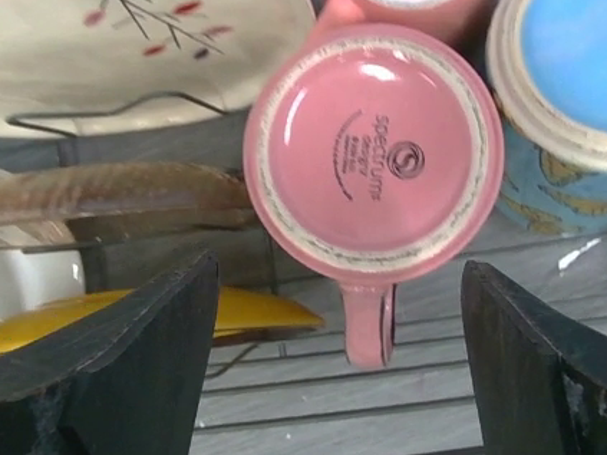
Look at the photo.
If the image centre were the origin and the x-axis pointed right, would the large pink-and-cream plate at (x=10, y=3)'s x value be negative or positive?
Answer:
negative
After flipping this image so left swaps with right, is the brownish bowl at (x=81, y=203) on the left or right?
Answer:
right
